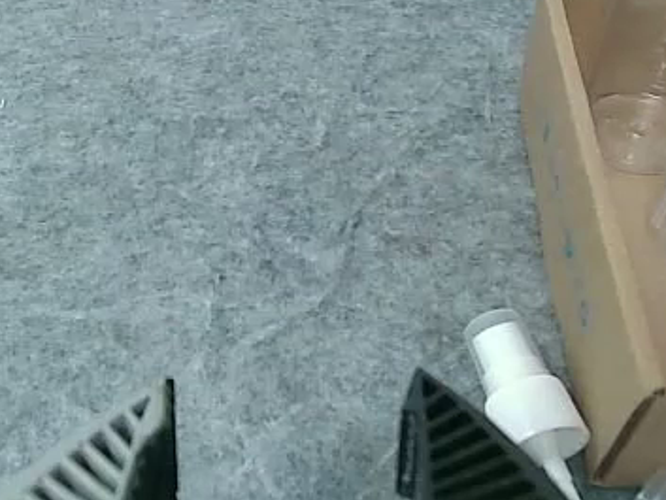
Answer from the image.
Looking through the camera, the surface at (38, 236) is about 28.7 cm away.
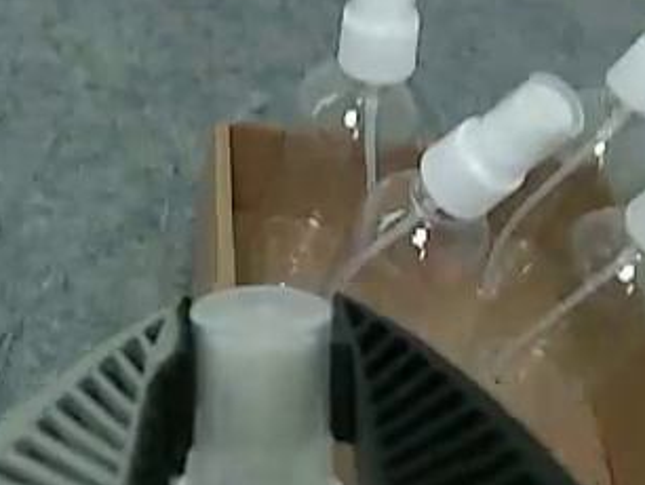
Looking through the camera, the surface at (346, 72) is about 28.5 cm away.
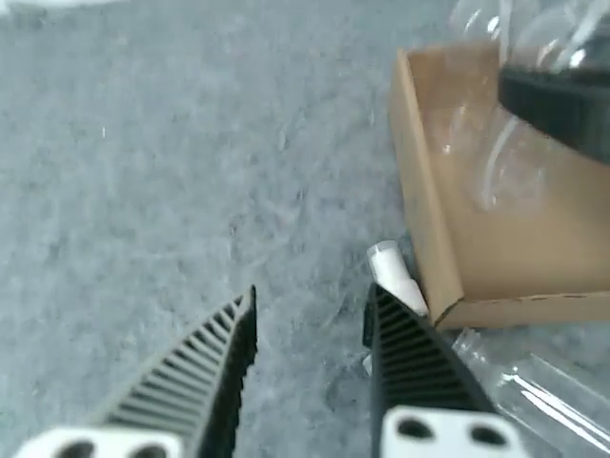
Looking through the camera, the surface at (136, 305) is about 24.3 cm away.
